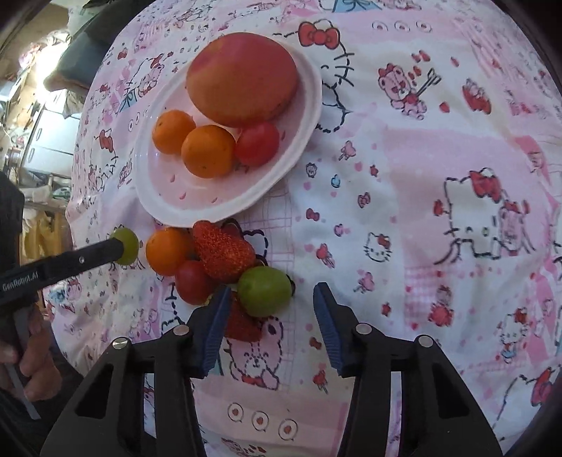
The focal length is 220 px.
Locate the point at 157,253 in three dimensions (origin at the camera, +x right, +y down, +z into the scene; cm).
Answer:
(-8.7, 1.5, 15.0)

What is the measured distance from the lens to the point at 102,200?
0.227 meters

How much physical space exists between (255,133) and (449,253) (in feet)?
0.464

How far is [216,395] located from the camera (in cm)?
13.6

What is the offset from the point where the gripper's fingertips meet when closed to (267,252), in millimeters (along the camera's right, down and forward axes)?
(-4, -24, 17)

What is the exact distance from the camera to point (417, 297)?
94 mm

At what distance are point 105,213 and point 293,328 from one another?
26.4 cm

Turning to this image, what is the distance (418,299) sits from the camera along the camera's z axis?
0.308 feet

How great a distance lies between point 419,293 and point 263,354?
107 mm

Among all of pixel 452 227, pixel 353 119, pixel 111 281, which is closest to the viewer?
pixel 452 227

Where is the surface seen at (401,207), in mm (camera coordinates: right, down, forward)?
(73, -15, 107)

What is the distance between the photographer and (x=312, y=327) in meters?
0.124

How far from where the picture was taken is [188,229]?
0.163m

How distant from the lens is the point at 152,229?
0.645 feet

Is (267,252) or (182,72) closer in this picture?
(267,252)

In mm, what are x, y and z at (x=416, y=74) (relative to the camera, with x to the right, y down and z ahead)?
(105, -115, 98)

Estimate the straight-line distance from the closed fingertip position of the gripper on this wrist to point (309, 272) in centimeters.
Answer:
2.5

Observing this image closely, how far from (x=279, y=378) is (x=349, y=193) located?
0.130 m

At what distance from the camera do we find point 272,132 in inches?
5.40

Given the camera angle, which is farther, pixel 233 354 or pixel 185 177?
pixel 185 177

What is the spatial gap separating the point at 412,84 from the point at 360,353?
0.170 meters

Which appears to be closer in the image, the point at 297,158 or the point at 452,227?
the point at 452,227

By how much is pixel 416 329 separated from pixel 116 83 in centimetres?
51.4

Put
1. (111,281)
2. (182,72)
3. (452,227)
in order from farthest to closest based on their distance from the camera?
(111,281) → (182,72) → (452,227)

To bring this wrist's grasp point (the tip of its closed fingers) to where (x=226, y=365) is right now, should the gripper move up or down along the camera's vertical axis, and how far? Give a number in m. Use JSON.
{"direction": "down", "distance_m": 0.062}

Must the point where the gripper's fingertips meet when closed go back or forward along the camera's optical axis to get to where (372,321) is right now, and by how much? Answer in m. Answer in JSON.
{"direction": "back", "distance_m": 0.023}

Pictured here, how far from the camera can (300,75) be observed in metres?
0.133
